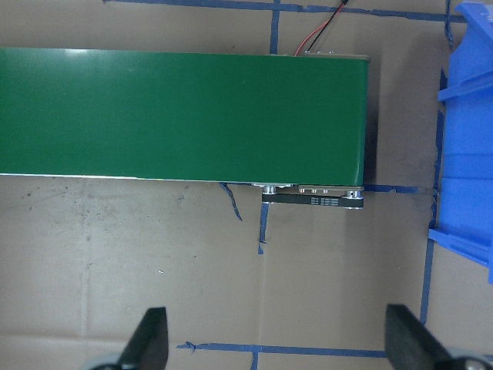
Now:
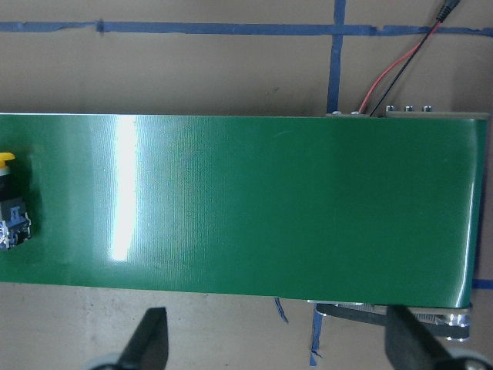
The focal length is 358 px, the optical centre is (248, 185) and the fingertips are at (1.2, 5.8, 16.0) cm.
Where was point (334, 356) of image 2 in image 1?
[277, 245]
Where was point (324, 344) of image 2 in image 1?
[269, 237]
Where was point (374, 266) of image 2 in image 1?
[296, 157]
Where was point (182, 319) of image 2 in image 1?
[161, 220]
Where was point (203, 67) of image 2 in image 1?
[180, 28]
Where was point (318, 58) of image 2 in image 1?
[262, 26]
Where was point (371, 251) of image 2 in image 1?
[294, 146]
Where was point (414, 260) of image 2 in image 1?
[324, 152]
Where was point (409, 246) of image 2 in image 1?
[320, 141]
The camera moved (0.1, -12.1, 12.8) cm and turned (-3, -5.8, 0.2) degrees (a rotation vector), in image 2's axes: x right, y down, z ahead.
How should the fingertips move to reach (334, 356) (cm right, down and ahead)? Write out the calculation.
Same point in image 1: (277, 245)
Lens distortion: small
With the camera's turn undone = (277, 245) rotated by (3, 5.8, -0.2) degrees = (314, 226)
Disparity in y = 226 − 356 = -130 px
Pixels from centre = 226 − 185 = 41 px
Depth = (focal length × move down − pixels from centre × move ahead) ÷ disparity = (358 × (-12.1) − 41 × 12.8) ÷ (-130) = (-4331.8 − 524.8) ÷ (-130) = -4856.6 ÷ (-130) = 37.4 cm
Right of the camera = (x − centre x) × depth ÷ focal length = (334 − 248) × 37.4 ÷ 358 = 9.0 cm
Down from the camera = (y − centre y) × depth ÷ focal length = (356 − 185) × 37.4 ÷ 358 = 17.9 cm
Offset = (right, down, depth) − fingertips = (9.0, 17.9, 37.4) − (1.2, 5.8, 16.0) = (7.8, 12.1, 21.4) cm
If I closed now, would that point be between the fingertips? no
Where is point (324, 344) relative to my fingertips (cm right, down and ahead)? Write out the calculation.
Same point in image 1: (269, 237)
Lens distortion: small
With the camera's turn undone = (269, 237) rotated by (3, 5.8, -0.2) degrees = (306, 218)
Disparity in y = 218 − 344 = -126 px
Pixels from centre = 218 − 185 = 33 px
Depth = (focal length × move down − pixels from centre × move ahead) ÷ disparity = (358 × (-12.1) − 33 × 12.8) ÷ (-126) = (-4331.8 − 422.4) ÷ (-126) = -4754.2 ÷ (-126) = 37.7 cm
Right of the camera = (x − centre x) × depth ÷ focal length = (324 − 248) × 37.7 ÷ 358 = 8.0 cm
Down from the camera = (y − centre y) × depth ÷ focal length = (344 − 185) × 37.7 ÷ 358 = 16.7 cm
Offset = (right, down, depth) − fingertips = (8.0, 16.7, 37.7) − (1.2, 5.8, 16.0) = (6.8, 10.9, 21.7) cm
If I closed now, would that point be between the fingertips? no
